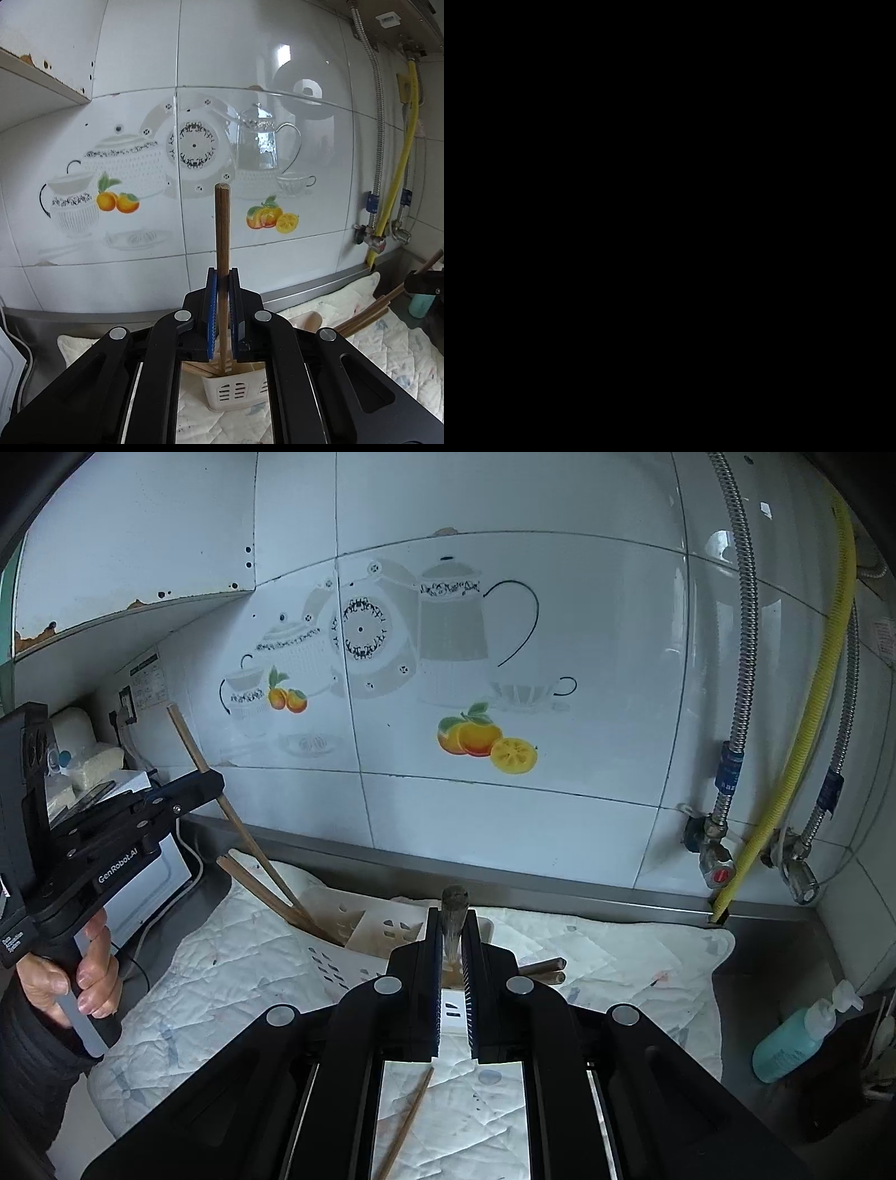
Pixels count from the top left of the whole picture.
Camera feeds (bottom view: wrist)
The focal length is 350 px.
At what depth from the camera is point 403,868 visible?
424 millimetres

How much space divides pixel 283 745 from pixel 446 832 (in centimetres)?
24.3

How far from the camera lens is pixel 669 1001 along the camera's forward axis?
0.33 m

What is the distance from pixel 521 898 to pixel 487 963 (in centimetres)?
30.9

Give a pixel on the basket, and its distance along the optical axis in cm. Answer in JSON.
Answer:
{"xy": [364, 934], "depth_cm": 32.9}

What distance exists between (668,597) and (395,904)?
1.255ft

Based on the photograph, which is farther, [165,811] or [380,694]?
[380,694]

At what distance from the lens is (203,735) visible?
1.473ft

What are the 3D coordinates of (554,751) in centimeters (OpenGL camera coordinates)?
(10.2, 7.7, -31.1)

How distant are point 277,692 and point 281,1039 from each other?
41.7cm

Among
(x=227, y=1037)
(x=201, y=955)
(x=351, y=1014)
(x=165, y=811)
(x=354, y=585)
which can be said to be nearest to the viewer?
(x=351, y=1014)

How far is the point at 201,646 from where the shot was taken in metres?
0.35

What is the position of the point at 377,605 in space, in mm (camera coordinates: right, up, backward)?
(-68, 222, -278)

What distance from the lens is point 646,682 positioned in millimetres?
246

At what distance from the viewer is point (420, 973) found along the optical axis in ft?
0.29

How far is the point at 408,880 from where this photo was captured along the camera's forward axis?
1.408 feet

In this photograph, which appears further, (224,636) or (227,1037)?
(224,636)

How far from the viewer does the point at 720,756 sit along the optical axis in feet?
0.82
